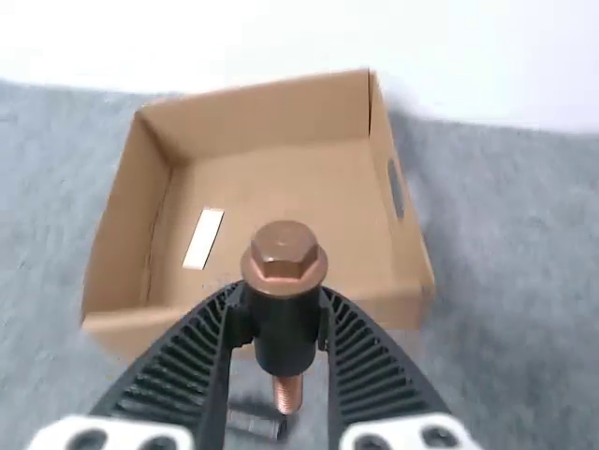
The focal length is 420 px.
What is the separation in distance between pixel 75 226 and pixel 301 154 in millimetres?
205

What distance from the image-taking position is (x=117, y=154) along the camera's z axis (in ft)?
1.364

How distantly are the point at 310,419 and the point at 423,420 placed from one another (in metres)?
0.192

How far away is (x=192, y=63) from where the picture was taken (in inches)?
16.29

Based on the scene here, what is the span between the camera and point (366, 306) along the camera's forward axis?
231mm

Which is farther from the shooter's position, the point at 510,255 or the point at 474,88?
the point at 474,88

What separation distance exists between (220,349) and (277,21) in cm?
32.5

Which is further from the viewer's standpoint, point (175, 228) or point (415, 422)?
point (175, 228)

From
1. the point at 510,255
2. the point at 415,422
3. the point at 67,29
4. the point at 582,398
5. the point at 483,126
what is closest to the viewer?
the point at 415,422

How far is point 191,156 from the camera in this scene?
0.367 meters

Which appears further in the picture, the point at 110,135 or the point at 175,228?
the point at 110,135

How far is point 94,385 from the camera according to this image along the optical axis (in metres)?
0.279

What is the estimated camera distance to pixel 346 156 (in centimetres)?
36.9

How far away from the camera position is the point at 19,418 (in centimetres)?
27.1

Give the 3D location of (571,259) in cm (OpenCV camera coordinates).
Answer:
(18.0, 2.3, 29.1)

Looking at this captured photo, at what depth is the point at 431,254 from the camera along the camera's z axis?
306 millimetres

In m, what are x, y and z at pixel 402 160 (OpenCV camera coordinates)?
(0.081, -0.056, 0.363)

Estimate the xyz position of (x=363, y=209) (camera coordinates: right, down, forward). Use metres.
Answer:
(0.044, -0.013, 0.336)

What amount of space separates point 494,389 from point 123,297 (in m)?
0.236

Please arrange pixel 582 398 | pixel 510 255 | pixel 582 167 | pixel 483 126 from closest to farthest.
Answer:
pixel 582 398 < pixel 510 255 < pixel 582 167 < pixel 483 126

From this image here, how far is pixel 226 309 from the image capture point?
110mm

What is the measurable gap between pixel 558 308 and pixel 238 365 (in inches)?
8.24

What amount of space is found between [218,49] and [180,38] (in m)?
0.038
